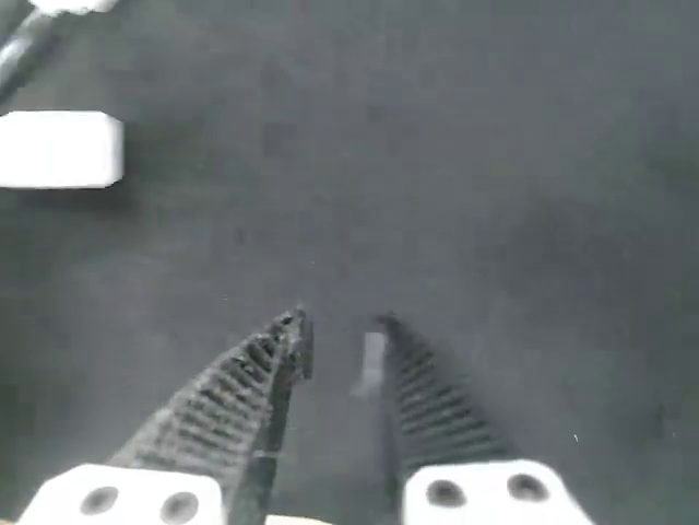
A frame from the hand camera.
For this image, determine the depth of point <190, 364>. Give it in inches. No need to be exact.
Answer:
About 10 in.
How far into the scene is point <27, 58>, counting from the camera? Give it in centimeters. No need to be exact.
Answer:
The camera is 23 cm from point <27, 58>.
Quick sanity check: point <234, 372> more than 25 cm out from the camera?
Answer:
No
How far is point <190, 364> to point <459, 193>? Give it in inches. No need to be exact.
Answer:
Close to 6 in.
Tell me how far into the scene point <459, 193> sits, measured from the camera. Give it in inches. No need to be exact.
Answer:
Roughly 10 in from the viewpoint.
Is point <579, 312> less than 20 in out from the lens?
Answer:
Yes
